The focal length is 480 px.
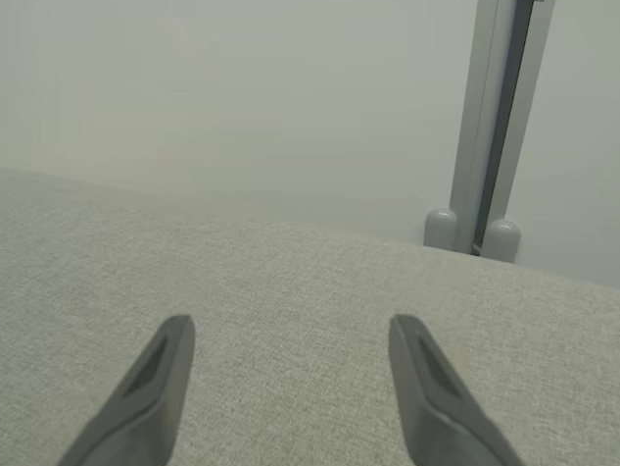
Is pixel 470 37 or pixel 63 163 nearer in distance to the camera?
pixel 470 37

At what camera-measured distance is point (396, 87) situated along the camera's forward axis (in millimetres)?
585

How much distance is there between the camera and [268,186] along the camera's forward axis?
0.729 meters

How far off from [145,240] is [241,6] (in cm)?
41.6

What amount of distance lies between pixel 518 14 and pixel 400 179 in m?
0.213

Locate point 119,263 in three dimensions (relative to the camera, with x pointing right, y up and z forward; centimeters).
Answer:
(-11.6, -1.8, 28.6)

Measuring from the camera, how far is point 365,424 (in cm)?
17.5

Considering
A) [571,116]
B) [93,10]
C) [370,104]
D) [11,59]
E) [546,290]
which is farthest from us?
[11,59]

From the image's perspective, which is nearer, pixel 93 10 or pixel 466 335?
pixel 466 335

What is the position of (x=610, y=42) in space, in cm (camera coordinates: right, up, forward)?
(27.7, 17.5, 47.7)

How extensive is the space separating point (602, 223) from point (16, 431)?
58.1cm

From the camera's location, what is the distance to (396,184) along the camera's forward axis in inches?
25.17

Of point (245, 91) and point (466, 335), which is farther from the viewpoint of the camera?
point (245, 91)

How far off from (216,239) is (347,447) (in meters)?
0.188

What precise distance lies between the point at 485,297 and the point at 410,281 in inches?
1.56

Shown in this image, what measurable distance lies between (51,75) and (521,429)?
2.947 ft

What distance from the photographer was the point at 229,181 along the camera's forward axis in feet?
2.490

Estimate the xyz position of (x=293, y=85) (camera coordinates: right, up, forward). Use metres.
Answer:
(-0.023, 0.186, 0.639)

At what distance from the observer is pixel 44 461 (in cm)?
16.0

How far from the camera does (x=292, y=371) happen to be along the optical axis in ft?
0.658

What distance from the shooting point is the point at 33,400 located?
0.186m

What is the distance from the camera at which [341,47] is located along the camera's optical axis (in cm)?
59.1

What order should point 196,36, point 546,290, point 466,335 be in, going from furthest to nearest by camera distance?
1. point 196,36
2. point 546,290
3. point 466,335
